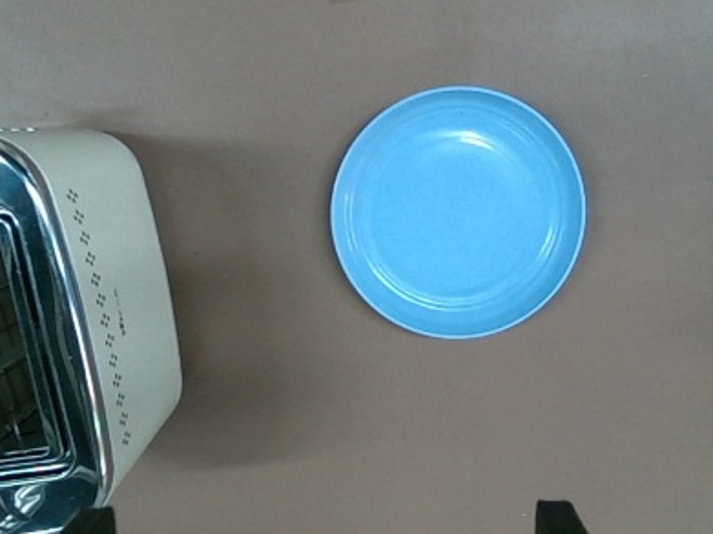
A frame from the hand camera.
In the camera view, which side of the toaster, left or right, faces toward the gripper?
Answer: right
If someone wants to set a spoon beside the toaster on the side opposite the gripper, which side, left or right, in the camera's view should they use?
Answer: left
